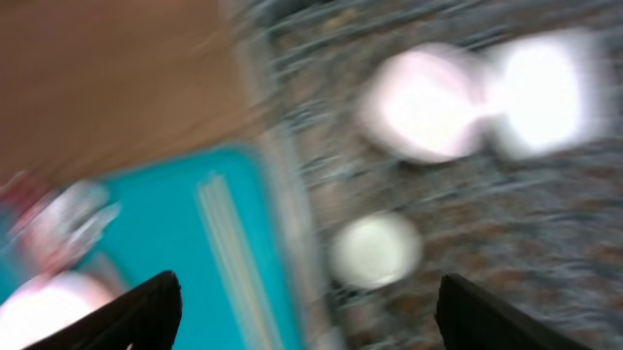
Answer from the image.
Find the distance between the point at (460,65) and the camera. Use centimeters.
36.4 cm
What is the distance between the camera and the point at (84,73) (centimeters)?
43.7 cm
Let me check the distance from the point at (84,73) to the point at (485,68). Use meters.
0.524 m
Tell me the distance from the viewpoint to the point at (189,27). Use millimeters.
433 mm
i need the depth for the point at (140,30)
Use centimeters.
43.8 cm
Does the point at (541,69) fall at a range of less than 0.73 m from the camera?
yes
